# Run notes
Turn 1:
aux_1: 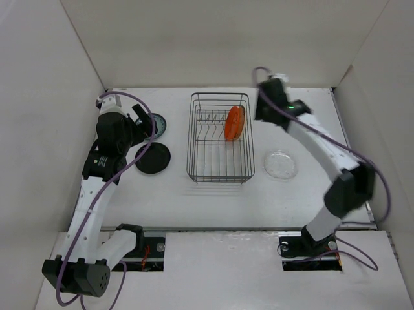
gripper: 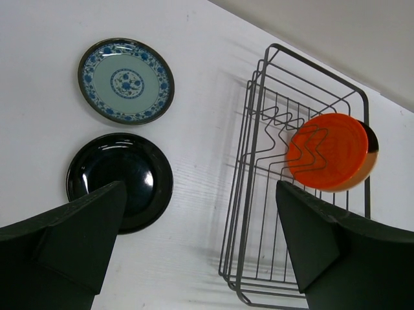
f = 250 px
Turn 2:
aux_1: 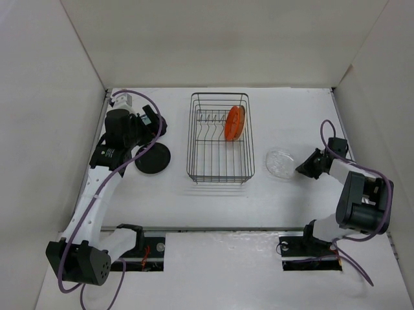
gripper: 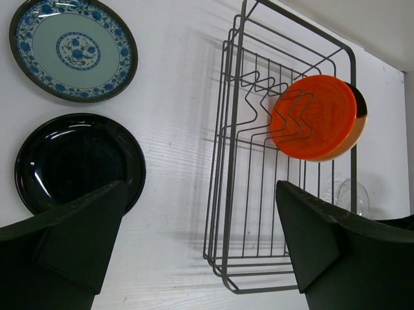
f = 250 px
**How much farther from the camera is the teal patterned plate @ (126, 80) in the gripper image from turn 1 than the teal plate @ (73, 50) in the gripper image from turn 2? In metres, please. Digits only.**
0.078

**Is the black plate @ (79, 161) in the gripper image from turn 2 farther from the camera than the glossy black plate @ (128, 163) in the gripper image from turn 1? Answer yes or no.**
no

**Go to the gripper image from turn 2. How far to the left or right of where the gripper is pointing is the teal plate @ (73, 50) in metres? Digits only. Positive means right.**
-0.176

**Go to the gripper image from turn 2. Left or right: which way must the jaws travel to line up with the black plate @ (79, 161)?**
left

